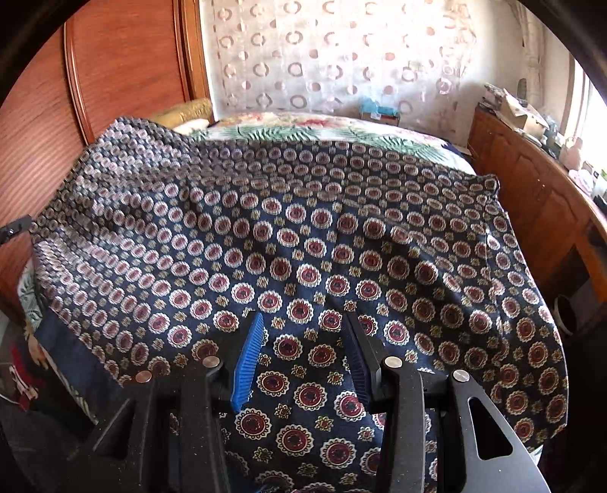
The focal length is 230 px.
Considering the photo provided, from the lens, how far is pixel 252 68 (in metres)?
1.505

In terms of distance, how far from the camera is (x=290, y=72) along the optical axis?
4.902 ft

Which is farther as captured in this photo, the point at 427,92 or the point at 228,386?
the point at 427,92

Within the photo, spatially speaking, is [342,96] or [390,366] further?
[342,96]

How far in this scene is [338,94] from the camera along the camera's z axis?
1.565 m

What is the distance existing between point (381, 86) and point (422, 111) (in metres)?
0.382

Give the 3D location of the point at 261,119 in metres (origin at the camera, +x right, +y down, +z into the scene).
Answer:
(-0.233, -0.781, 1.156)

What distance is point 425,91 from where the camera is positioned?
1.318 m

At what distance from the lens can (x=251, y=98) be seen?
5.698 feet

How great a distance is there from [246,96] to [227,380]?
229.2 centimetres

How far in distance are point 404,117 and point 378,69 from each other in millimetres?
451

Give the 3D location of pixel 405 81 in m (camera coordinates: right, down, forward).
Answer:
(0.783, -1.365, 1.317)

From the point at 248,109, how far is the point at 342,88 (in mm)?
871

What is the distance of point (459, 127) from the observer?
4.660ft

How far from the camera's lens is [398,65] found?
123.4 cm

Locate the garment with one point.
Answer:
(304,235)

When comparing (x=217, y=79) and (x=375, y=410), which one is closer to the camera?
(x=375, y=410)

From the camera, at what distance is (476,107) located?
4.001ft
